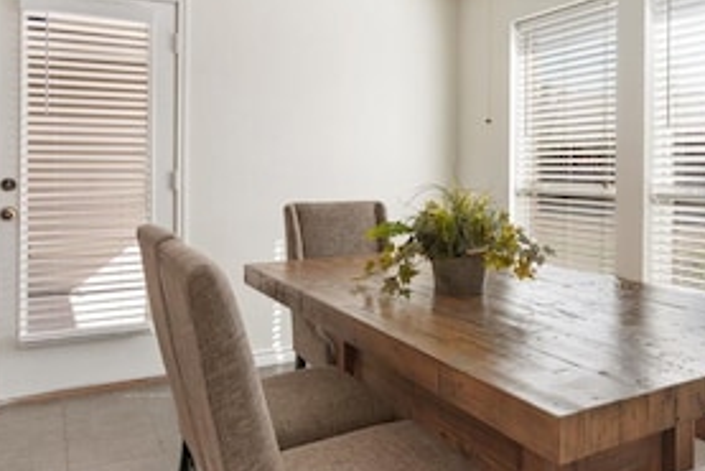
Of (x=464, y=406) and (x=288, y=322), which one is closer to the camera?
(x=464, y=406)

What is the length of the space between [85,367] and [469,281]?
102 inches

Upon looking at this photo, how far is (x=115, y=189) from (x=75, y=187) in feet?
0.63

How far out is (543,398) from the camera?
1156 mm

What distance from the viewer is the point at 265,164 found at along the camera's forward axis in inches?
163

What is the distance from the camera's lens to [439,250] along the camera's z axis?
6.59 ft

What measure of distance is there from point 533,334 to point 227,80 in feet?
9.55

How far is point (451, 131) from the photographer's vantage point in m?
4.72

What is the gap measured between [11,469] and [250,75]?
2.30m

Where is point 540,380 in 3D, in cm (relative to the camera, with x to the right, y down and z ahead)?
(37, 28, 125)

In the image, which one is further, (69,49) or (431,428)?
(69,49)

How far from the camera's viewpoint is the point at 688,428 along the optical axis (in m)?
1.77

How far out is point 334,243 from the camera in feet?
10.6

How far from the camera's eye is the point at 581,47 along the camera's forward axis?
360 centimetres

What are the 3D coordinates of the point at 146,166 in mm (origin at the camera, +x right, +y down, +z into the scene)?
(-1089, -393, 3849)

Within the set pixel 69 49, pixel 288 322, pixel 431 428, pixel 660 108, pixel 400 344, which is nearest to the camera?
pixel 400 344

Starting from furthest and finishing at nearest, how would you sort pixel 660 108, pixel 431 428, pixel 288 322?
pixel 288 322 > pixel 660 108 > pixel 431 428

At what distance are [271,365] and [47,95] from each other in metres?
1.93

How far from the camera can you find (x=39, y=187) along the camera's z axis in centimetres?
366

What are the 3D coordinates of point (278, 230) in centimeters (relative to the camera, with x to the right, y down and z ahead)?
(-41, -5, 420)

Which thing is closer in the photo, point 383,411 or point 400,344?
point 400,344

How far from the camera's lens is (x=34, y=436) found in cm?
329

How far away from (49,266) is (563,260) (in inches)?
111
